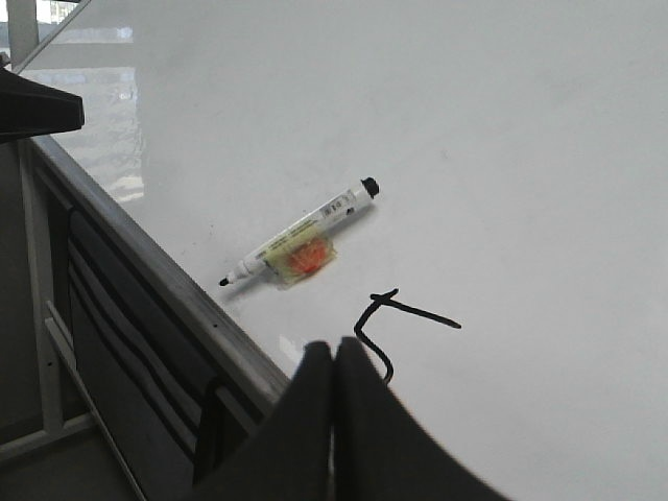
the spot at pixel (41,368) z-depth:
110 cm
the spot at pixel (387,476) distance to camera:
6 cm
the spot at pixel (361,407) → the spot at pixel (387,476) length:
2 cm
